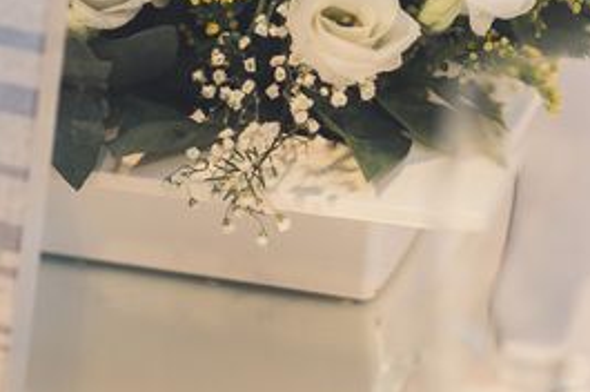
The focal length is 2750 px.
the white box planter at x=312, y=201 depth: 97.5 cm
